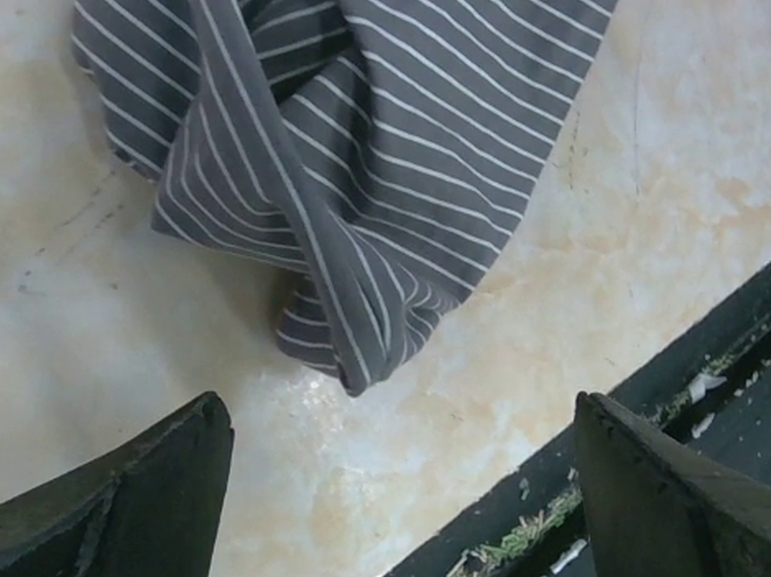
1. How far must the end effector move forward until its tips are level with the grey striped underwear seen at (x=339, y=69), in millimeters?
73 millimeters
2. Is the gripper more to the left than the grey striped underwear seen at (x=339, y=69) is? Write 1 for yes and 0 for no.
0
